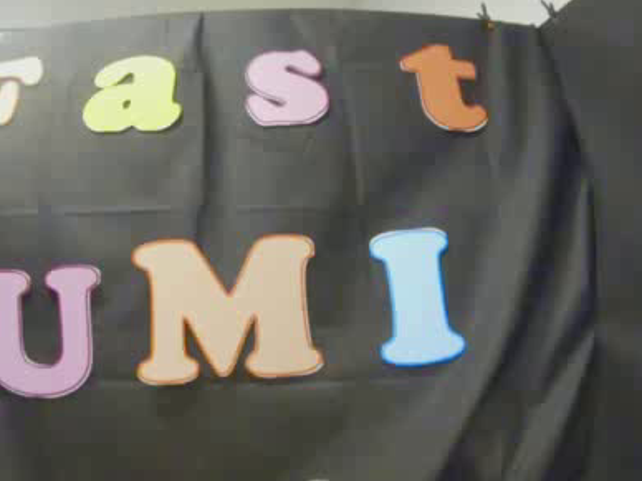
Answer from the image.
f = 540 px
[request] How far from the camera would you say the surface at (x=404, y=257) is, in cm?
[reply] 108.5 cm
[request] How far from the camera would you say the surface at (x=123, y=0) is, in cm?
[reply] 149.3 cm
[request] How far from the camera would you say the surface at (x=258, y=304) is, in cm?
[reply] 104.9 cm
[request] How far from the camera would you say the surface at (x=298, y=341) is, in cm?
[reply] 102.5 cm
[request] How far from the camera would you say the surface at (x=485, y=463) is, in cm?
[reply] 90.1 cm
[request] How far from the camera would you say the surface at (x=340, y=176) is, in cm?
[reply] 116.7 cm
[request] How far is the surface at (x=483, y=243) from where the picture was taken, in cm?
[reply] 107.5 cm
